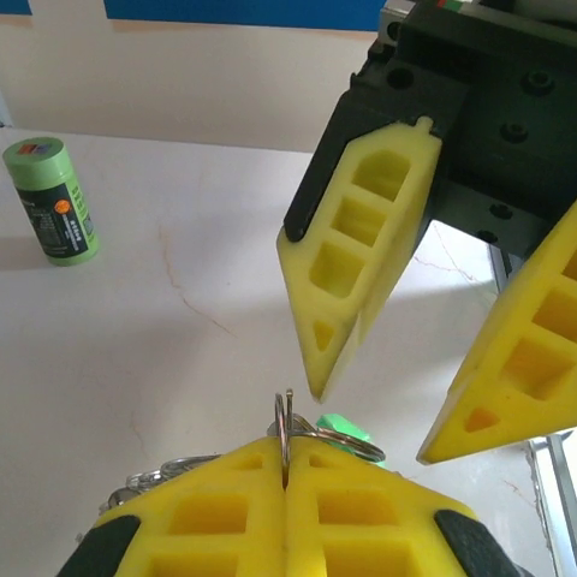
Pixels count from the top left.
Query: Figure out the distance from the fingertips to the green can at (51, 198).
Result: approx. 376 millimeters
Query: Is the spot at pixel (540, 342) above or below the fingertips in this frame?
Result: above
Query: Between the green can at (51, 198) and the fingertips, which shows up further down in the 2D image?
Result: the fingertips
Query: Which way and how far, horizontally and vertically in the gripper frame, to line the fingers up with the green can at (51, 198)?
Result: 196 millimeters to the left, 32 millimeters down
